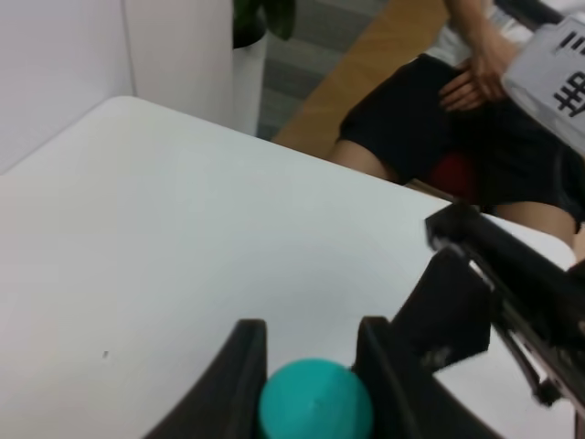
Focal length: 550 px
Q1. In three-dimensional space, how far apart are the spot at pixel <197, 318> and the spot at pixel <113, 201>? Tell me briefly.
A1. Around 14.4 cm.

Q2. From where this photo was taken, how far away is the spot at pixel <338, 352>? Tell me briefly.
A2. 39.7 cm from the camera.

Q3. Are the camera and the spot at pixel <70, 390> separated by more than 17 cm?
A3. Yes

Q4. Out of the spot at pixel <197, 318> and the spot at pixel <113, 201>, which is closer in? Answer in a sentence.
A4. The spot at pixel <197, 318> is the nearer one.

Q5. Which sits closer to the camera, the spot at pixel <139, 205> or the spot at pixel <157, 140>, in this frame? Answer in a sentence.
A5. That would be the spot at pixel <139, 205>.

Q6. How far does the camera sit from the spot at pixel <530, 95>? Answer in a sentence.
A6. The spot at pixel <530, 95> sits about 14.5 cm away.

